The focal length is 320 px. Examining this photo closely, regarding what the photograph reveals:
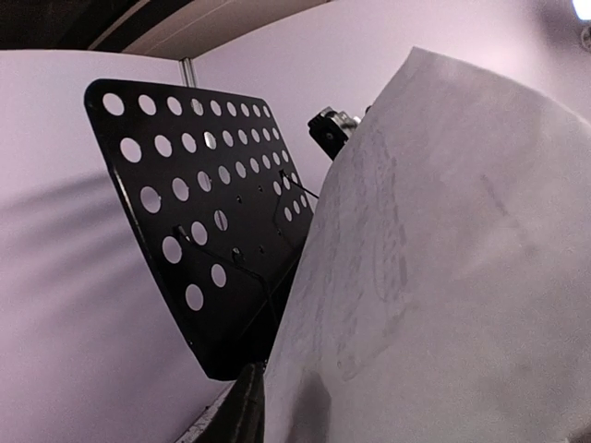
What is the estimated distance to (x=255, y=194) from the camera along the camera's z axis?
0.403 meters

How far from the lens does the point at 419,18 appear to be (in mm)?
558

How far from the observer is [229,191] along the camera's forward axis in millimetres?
347

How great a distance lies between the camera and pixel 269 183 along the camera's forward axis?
0.450 metres

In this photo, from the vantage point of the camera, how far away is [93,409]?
1.532ft

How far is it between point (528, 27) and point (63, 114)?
99.5 cm

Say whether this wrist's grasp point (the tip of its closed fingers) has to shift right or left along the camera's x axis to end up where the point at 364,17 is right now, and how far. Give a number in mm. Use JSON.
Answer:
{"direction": "right", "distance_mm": 163}

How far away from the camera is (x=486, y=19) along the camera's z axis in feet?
1.627

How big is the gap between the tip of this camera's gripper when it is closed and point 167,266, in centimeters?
16.3

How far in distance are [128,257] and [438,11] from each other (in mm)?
869

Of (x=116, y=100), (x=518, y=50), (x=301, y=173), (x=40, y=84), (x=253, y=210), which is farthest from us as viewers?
(x=301, y=173)

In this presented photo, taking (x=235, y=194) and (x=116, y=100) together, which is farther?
(x=235, y=194)

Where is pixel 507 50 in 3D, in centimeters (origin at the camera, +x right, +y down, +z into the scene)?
(45.8, -35.6, 49.8)

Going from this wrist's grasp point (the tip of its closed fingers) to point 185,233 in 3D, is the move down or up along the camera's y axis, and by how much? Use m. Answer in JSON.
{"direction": "up", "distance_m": 0.038}

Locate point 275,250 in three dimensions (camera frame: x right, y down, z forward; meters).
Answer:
(-0.022, 0.043, 0.400)

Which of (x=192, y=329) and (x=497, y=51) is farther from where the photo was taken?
(x=497, y=51)

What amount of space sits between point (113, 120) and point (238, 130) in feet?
0.714

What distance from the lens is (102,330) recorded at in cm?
53.4

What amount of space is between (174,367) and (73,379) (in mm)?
273

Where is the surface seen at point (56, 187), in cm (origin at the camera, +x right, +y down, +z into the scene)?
(-45.2, -5.6, 48.6)

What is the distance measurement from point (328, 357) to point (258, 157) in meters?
0.367

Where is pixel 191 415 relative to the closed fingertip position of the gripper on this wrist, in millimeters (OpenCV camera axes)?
(-266, 472, 594)

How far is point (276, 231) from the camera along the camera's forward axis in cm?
42.3

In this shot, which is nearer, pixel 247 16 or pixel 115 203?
pixel 115 203

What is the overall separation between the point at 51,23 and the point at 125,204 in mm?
2694

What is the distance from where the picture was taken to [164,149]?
0.263 meters

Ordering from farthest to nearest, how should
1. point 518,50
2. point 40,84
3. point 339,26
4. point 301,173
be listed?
1. point 301,173
2. point 339,26
3. point 518,50
4. point 40,84
